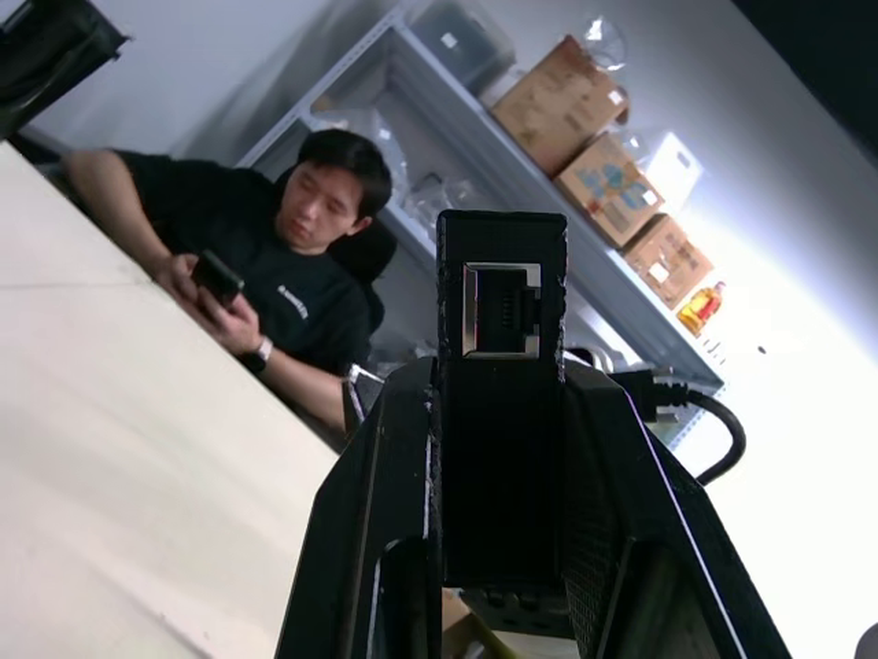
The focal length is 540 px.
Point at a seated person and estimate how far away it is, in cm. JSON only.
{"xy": [287, 261], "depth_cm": 110.6}
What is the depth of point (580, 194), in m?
1.517
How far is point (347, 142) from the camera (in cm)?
100.6
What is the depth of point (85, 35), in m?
0.565
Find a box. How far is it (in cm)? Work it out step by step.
Pixel: (501, 411)
Endpoints: (496, 587), (502, 212)
Apparent size = sqrt((502 - 496)**2 + (587 - 212)**2) = 375 px
Actual size ~ 5.9 cm
Depth = focal length * actual size / apparent size = 540 * 5.9 / 375 = 8.5 cm
